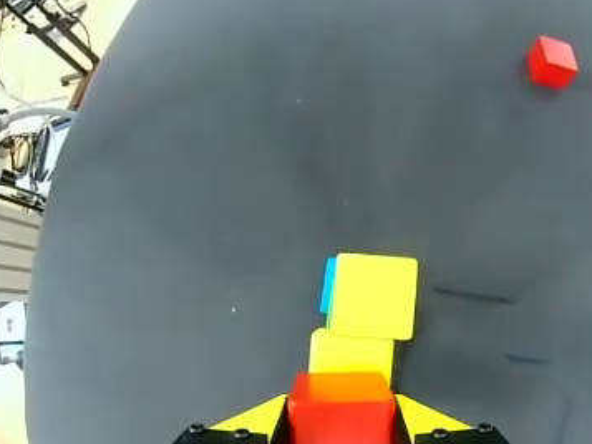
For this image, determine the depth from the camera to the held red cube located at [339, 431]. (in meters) 0.084m
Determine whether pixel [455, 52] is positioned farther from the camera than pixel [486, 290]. yes
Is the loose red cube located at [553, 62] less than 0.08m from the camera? no
